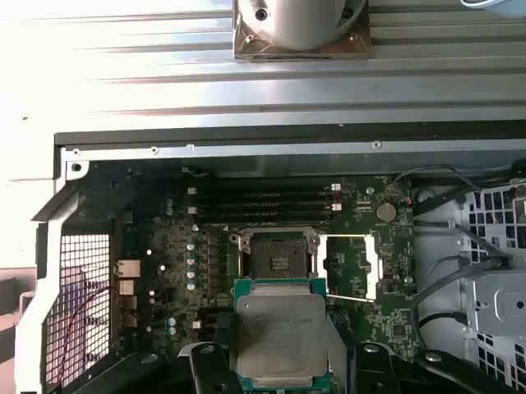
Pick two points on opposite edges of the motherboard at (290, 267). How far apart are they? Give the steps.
Physical span ≈ 29.9 cm
Edges: (117, 267), (413, 267)
Span in pixels = 413 - 117 = 296 px
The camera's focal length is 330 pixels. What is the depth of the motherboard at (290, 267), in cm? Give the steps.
Depth = focal length × physical span / span in pixels = 330 × 29.9 / 296 = 33.3 cm
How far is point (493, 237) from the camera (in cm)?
31.1
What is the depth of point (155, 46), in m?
0.389
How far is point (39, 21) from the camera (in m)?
0.389
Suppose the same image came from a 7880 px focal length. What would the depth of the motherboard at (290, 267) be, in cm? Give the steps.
Depth = focal length × physical span / span in pixels = 7880 × 29.9 / 296 = 796.0 cm
